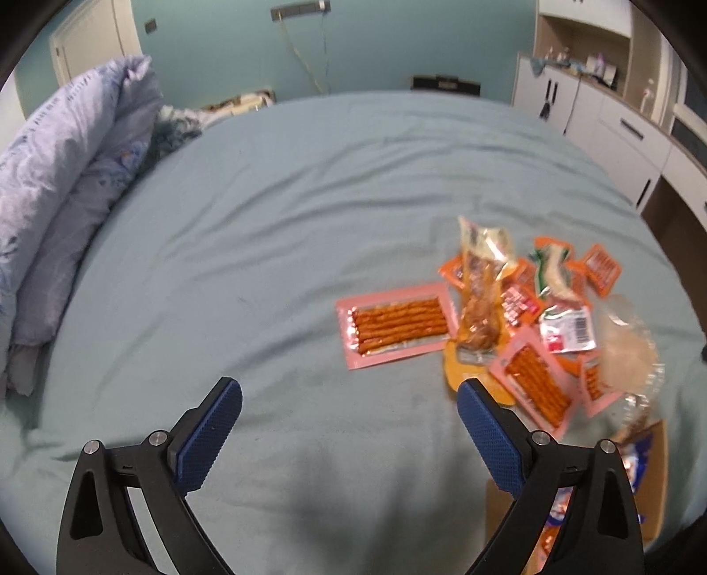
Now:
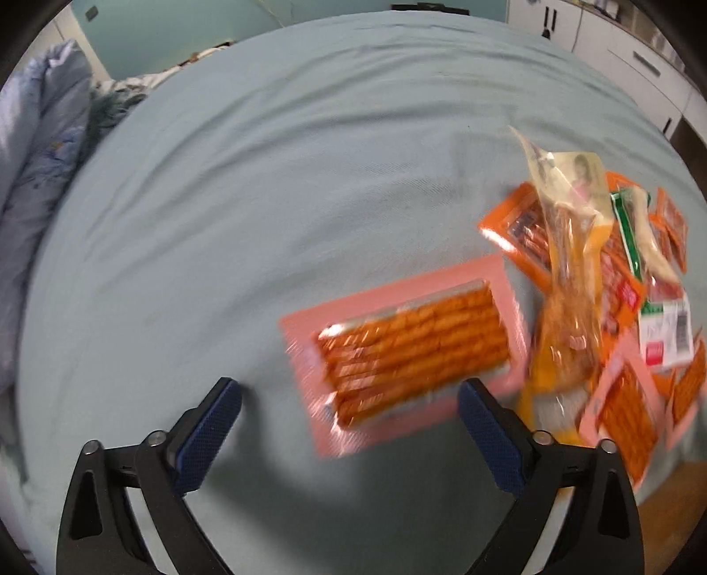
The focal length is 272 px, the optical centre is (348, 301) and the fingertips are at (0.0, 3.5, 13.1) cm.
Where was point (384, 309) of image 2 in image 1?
[384, 302]
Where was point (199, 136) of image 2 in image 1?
[272, 192]
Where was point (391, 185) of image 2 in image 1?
[393, 246]
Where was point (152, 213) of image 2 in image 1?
[239, 237]
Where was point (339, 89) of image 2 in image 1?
[367, 177]
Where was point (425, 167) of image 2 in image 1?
[413, 236]
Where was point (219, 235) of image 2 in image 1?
[295, 260]
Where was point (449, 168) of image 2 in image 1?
[427, 237]
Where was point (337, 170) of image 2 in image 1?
[364, 234]
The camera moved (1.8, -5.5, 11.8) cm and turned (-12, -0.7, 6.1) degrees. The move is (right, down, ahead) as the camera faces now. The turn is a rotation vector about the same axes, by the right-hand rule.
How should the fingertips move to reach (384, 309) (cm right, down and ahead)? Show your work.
In image 1: (384, 302)
Lens distortion: small
With the camera's turn undone = (384, 302) rotated by (12, 0.7, -6.1) degrees = (385, 240)
Disparity in y = 240 − 309 = -69 px
Pixels from centre = 240 − 301 = -61 px
Depth = (focal length × move down − pixels from centre × move ahead) ÷ disparity = (272 × (-5.5) − (-61) × 11.8) ÷ (-69) = (-1496 − (-719.8)) ÷ (-69) = -776.2 ÷ (-69) = 11.2 cm
Right of the camera = (x − centre x) × depth ÷ focal length = (384 − 348) × 11.2 ÷ 272 = 1.5 cm
Down from the camera = (y − centre y) × depth ÷ focal length = (309 − 301) × 11.2 ÷ 272 = 0.3 cm
From the fingertips = (right, down, depth) − fingertips = (1.5, 0.3, 11.2) − (0.0, 3.5, 13.1) = (1.5, -3.2, -1.9) cm
Between the fingers? no
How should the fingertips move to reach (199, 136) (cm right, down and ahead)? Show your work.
In image 1: (272, 192)
Lens distortion: too large to triangulate
Estimated depth ≈ 19.4 cm
Right of the camera ≈ -14.1 cm
Down from the camera ≈ -15.7 cm
From the fingertips = (right, down, depth) − fingertips = (-14.1, -15.7, 19.4) − (0.0, 3.5, 13.1) = (-14.1, -19.2, 6.3) cm
Between the fingers? no
